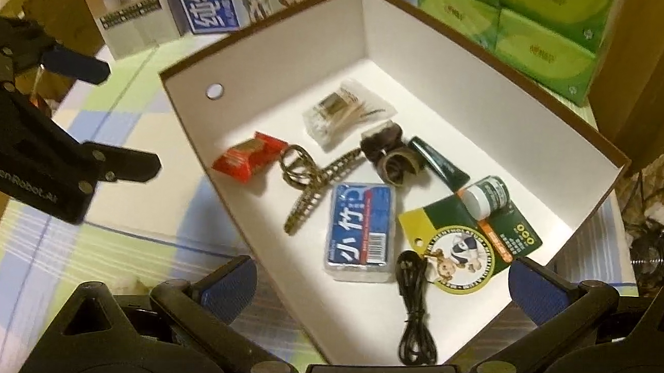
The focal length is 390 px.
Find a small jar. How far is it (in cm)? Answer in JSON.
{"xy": [488, 196], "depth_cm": 33.4}
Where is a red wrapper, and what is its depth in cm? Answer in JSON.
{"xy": [250, 156], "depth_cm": 36.5}
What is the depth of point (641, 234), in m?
0.623
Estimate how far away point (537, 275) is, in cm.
11.1
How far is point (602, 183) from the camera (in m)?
0.278
